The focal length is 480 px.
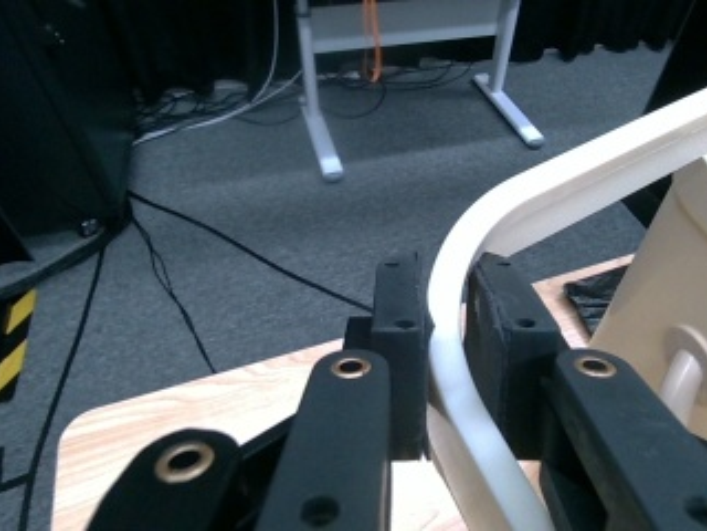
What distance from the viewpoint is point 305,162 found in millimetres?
1641

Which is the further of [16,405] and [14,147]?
[14,147]

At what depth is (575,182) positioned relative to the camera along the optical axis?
111 millimetres

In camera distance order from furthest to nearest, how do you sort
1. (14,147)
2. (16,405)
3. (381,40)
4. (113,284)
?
1. (381,40)
2. (113,284)
3. (14,147)
4. (16,405)

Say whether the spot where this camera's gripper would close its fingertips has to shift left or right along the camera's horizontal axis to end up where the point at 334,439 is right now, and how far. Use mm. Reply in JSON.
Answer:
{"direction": "left", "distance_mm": 22}

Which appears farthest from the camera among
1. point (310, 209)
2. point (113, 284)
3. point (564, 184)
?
point (310, 209)

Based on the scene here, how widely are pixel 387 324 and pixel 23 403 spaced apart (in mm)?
1287

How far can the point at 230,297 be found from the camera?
1284 mm

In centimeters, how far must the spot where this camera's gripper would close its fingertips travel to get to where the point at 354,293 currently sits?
116.9

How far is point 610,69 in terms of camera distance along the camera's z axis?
6.720ft

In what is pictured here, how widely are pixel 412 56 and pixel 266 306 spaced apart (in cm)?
134.2

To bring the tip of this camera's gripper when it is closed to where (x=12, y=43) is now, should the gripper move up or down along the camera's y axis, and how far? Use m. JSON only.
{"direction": "up", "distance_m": 0.454}

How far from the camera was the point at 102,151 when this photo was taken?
4.388 ft

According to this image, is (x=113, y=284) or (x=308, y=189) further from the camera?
(x=308, y=189)

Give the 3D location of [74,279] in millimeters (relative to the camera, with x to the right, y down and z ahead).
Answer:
(-734, 38, 1332)

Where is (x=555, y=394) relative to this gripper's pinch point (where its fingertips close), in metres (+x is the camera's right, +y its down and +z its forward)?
(0.010, 0.011, -0.045)

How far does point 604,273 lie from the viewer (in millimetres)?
496

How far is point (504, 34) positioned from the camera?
5.632 ft

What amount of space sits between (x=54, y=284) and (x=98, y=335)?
0.225 m

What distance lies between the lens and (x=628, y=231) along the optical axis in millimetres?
1387

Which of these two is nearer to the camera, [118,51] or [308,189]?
[308,189]

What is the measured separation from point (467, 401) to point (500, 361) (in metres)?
0.010

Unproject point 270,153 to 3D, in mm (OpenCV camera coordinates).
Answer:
(-280, -383, 1681)

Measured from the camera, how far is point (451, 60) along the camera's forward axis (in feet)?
6.785

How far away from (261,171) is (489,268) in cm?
158.7

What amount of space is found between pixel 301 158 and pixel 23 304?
0.887 metres

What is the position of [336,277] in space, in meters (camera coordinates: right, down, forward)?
(-0.042, 0.033, 1.315)
